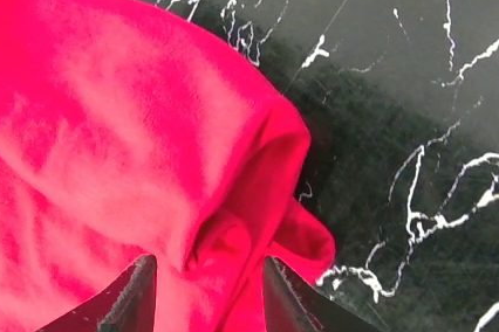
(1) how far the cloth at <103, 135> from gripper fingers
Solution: Looks like 0.081 m.
